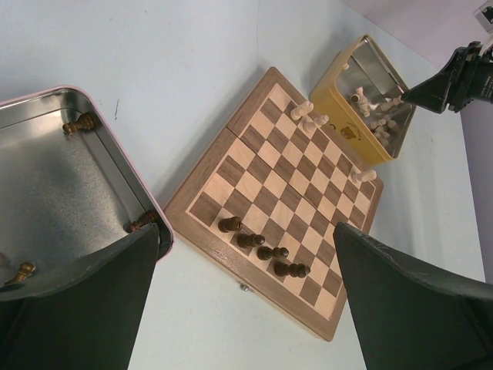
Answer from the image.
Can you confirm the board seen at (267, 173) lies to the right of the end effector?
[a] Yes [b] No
a
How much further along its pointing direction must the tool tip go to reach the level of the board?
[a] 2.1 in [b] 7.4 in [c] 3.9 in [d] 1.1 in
b
